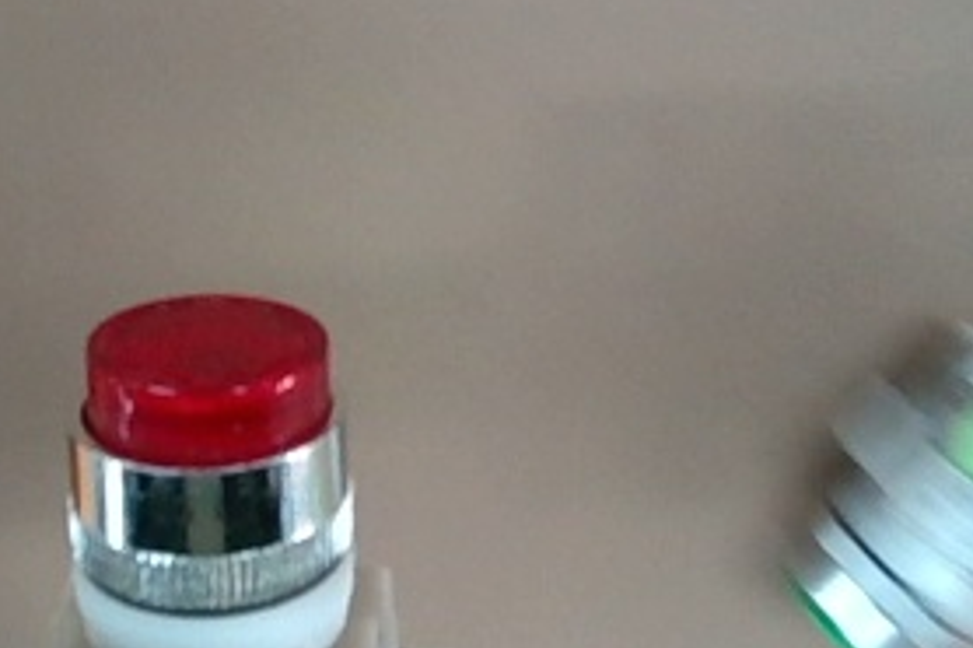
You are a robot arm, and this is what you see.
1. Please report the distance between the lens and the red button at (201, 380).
12.7cm
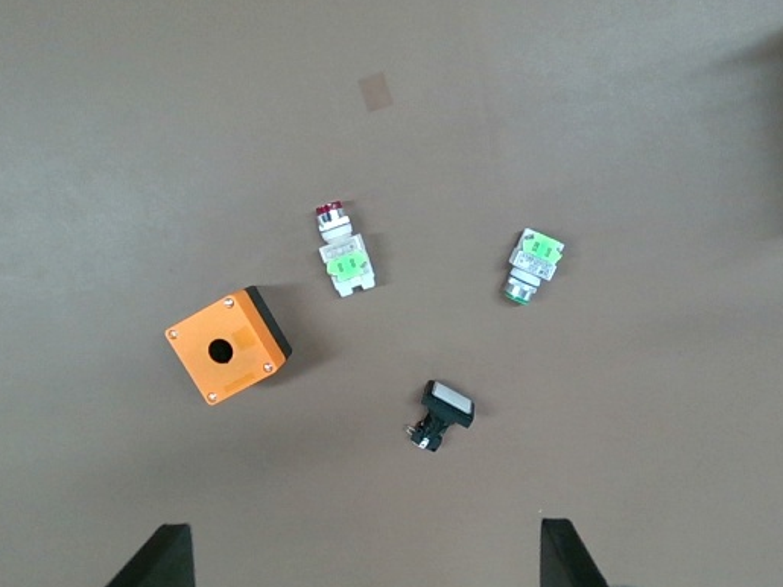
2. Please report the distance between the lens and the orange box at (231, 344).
50.2cm
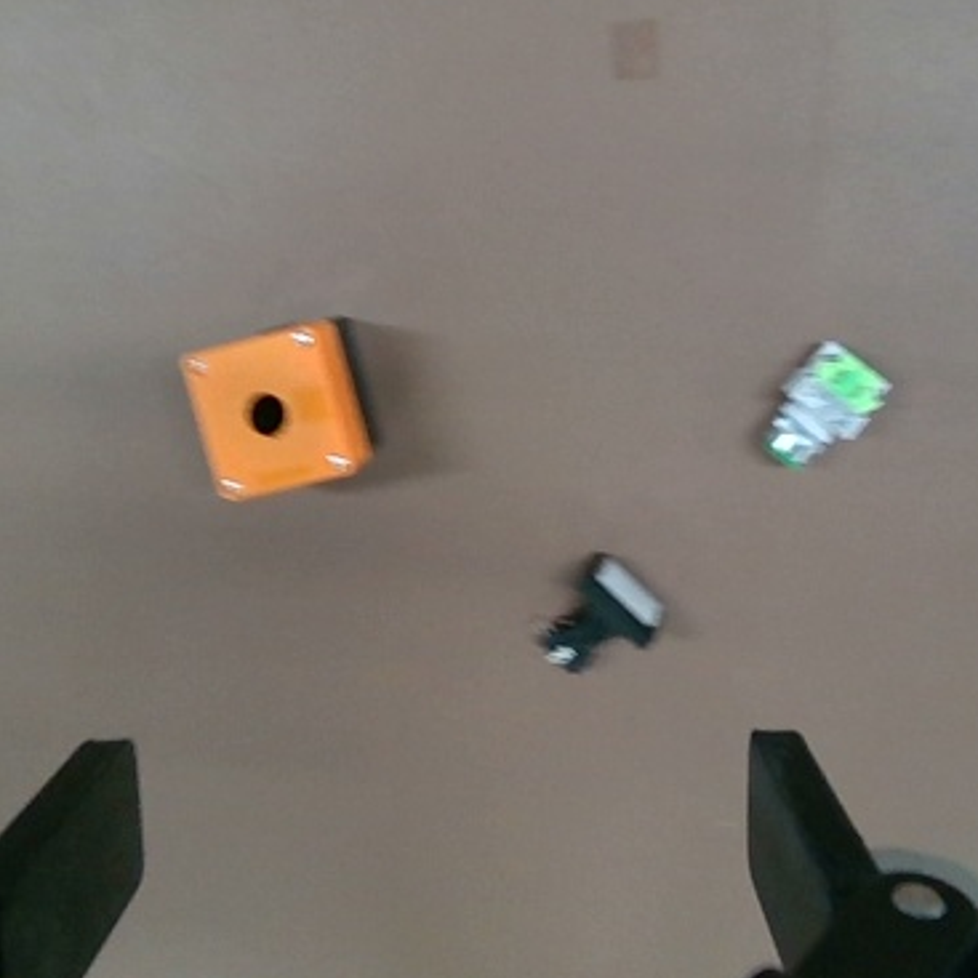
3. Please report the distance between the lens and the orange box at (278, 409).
52.6cm
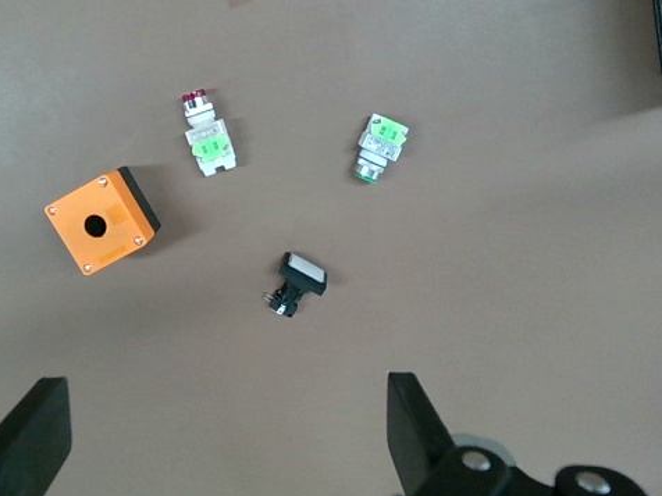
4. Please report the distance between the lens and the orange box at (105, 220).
50.3cm
